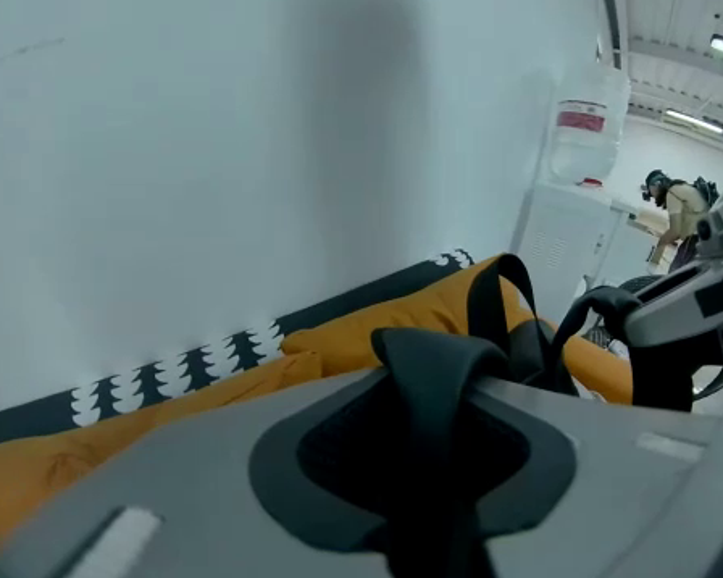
Measured from the camera, the closer of the surface at [359, 108] and the surface at [484, 94] is the surface at [359, 108].
As for the surface at [573, 105] and the surface at [454, 294], the farther away is the surface at [573, 105].
Looking at the surface at [562, 270] and the surface at [241, 356], what sits nearer the lens is the surface at [241, 356].
The range from the camera to the surface at [323, 338] is 275 millimeters.
The 3D distance between the surface at [241, 356] and the surface at [562, 270] comes to 1008 millimeters.
